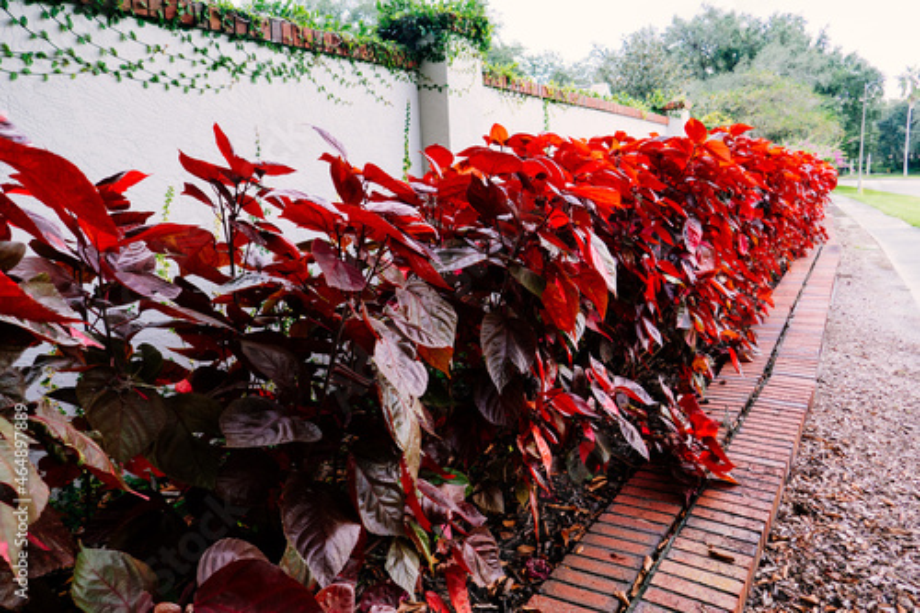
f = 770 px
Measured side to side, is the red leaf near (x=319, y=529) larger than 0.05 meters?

yes

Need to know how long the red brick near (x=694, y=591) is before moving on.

0.18 meters

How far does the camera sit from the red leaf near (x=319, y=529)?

1.06 meters

